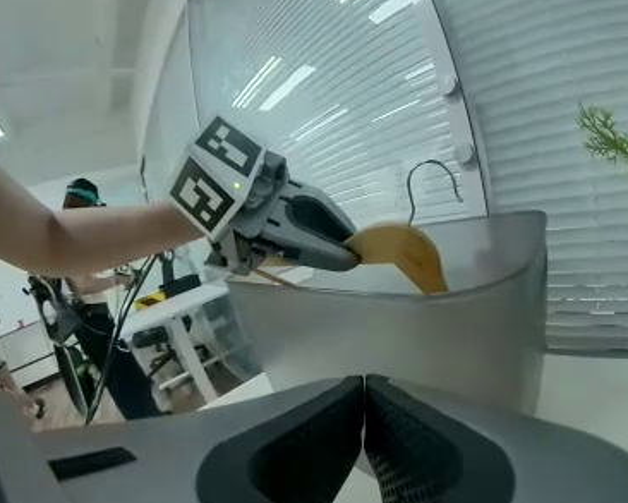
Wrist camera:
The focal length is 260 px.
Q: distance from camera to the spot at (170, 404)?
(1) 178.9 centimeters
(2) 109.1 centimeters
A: 1
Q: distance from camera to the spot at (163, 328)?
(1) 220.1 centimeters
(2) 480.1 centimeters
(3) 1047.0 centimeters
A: 1
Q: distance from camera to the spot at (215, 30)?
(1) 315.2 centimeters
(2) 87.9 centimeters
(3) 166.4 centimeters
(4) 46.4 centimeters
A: 2
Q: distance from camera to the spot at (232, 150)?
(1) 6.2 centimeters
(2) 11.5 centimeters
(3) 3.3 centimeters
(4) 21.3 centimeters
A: 4
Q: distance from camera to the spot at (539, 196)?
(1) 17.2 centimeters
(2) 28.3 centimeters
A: 2
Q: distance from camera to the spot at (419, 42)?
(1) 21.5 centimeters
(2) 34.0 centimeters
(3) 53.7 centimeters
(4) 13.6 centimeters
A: 2
